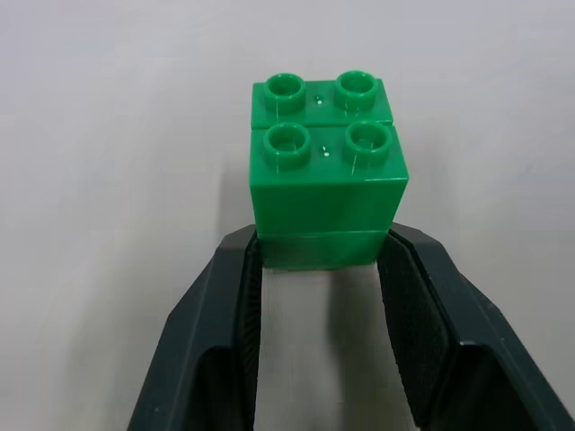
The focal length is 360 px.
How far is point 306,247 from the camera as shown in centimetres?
9.6

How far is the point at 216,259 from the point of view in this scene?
3.16 inches

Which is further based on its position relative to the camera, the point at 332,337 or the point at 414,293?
the point at 332,337

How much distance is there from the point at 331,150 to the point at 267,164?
0.048ft

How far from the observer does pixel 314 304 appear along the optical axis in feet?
0.313

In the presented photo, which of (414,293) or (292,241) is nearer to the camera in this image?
(414,293)

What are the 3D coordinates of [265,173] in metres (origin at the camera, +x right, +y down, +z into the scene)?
(-0.005, -0.009, 0.076)

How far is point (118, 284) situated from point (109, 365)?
2.3 centimetres

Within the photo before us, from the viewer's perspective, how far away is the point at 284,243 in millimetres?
95

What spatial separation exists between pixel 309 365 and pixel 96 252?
73 mm

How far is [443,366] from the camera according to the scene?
0.198ft

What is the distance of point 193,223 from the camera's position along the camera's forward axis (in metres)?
0.114

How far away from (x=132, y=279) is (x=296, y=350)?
0.171ft

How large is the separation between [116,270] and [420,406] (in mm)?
88

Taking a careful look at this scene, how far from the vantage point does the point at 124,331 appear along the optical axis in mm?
94

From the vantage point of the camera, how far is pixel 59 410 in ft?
0.276

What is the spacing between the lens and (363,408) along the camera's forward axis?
8.3 centimetres

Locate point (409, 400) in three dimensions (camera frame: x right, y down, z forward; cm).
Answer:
(2.7, 4.1, 7.6)

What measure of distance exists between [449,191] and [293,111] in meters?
0.066

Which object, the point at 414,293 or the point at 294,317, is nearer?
the point at 414,293

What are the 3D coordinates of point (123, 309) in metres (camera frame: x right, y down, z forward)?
(-0.046, 0.027, 0.098)
